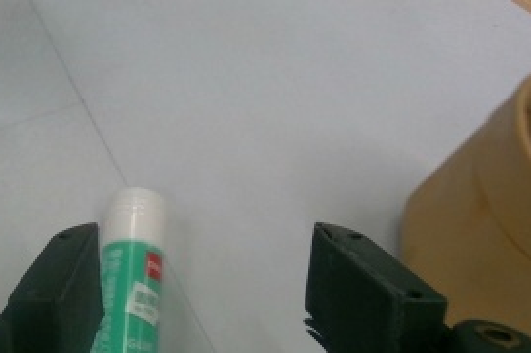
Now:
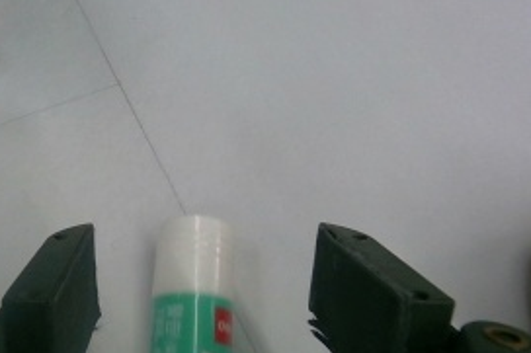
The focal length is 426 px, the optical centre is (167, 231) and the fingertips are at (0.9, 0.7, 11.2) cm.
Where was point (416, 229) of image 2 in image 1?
[314, 202]
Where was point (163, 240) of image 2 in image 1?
[110, 208]
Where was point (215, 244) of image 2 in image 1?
[151, 208]
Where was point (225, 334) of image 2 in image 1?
[156, 272]
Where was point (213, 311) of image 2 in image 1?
[146, 255]
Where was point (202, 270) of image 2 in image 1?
[137, 225]
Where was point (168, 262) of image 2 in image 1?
[113, 222]
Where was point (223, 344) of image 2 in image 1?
[153, 278]
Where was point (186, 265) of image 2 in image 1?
[124, 222]
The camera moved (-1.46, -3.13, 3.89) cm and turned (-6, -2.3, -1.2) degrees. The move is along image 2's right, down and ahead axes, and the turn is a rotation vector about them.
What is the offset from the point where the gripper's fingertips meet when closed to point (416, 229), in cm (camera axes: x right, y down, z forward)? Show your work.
Same point in image 1: (314, 202)
Lens distortion: small
With the camera's turn undone = (314, 202) rotated by (6, 2.3, 1.2) degrees = (336, 159)
Disparity in x = 336 − 416 = -80 px
Pixels from centre = 336 − 167 = 169 px
Depth = (focal length × move right − pixels from centre × move ahead) / disparity = (426 × (-1.46) − 169 × 3.89) / (-80) = (-621.96 − 657.41) / (-80) = -1279.37 / (-80) = 16.0 cm
Right of the camera = (x − centre x) × depth / focal length = (416 − 167) × 16.0 / 426 = 9.4 cm
Down from the camera = (y − centre y) × depth / focal length = (229 − 231) × 16.0 / 426 = -0.1 cm
From the fingertips = (right, down, depth) − fingertips = (9.4, -0.1, 16.0) − (0.9, 0.7, 11.2) = (8.5, -0.8, 4.8) cm
Between the fingers? no
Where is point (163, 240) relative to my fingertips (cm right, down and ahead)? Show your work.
Same point in image 1: (110, 208)
Lens distortion: small
With the camera's turn undone = (110, 208) rotated by (6, 2.3, 1.2) degrees = (128, 162)
Disparity in y = 162 − 240 = -78 px
Pixels from centre = 162 − 231 = -69 px
Depth = (focal length × move down − pixels from centre × move ahead) / disparity = (426 × (-3.13) − (-69) × 3.89) / (-78) = (-1333.38 − (-268.41)) / (-78) = -1064.97 / (-78) = 13.7 cm
Right of the camera = (x − centre x) × depth / focal length = (163 − 167) × 13.7 / 426 = -0.1 cm
Down from the camera = (y − centre y) × depth / focal length = (240 − 231) × 13.7 / 426 = 0.3 cm
From the fingertips = (right, down, depth) − fingertips = (-0.1, 0.3, 13.7) − (0.9, 0.7, 11.2) = (-1.0, -0.4, 2.5) cm
Between the fingers? no
